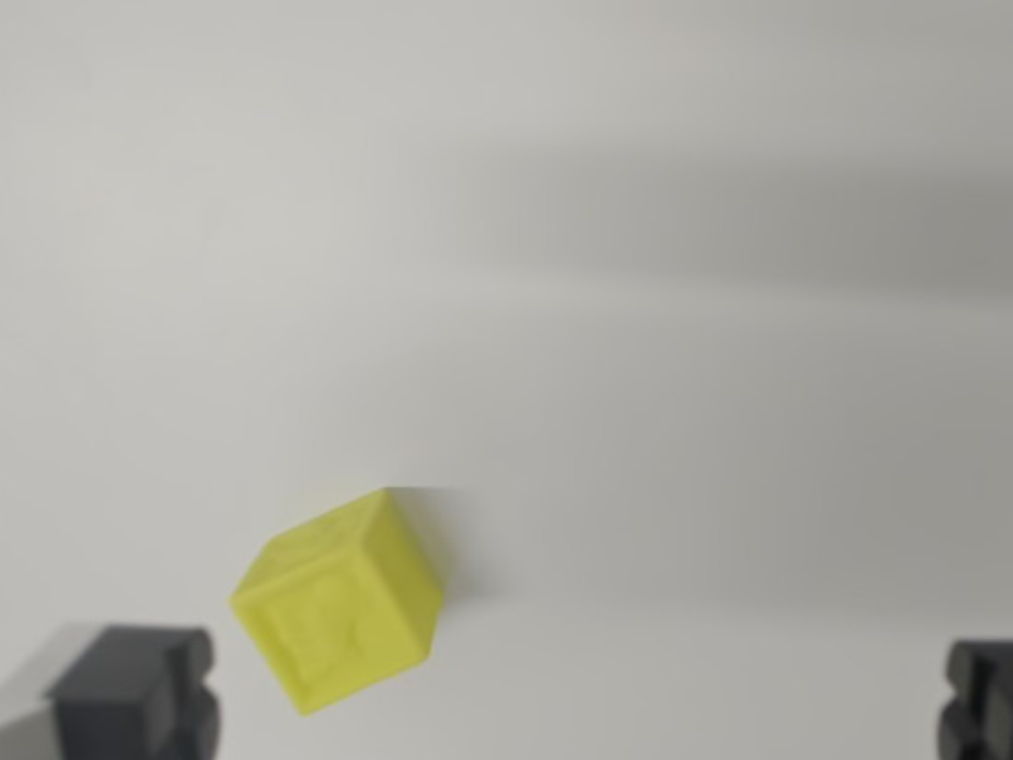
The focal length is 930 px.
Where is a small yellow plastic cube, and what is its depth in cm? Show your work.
Position in the image: (339, 601)
Edges: (257, 644), (426, 560)
Size in the image = sqrt((426 - 257)^2 + (644 - 560)^2) = 189 px
Actual size ≈ 7.2 cm
Depth = focal length * actual size / size in the image = 930 * 7.2 / 189 = 35.4 cm
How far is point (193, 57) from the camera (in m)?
0.336
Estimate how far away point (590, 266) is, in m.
0.361
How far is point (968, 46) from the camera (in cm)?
34.3
